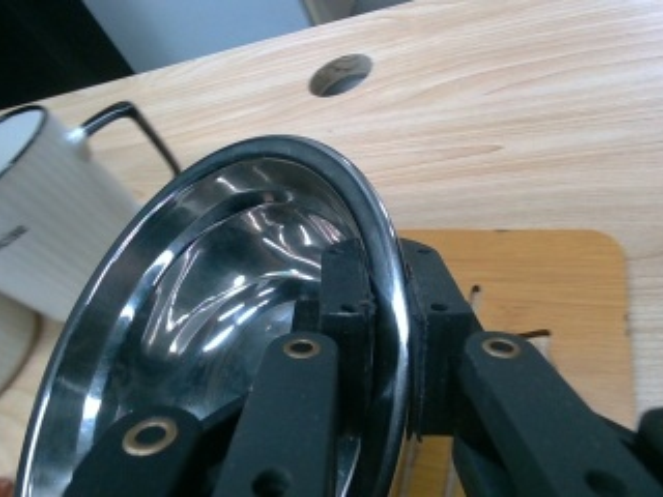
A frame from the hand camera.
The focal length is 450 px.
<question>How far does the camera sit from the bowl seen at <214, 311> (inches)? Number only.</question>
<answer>6.9</answer>
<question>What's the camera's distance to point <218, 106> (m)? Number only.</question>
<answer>0.370</answer>
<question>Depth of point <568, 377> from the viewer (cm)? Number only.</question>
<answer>15.3</answer>
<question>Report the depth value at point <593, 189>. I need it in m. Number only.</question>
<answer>0.193</answer>
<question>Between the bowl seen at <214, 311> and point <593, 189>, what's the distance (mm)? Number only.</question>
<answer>168</answer>
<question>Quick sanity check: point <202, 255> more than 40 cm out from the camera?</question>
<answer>no</answer>
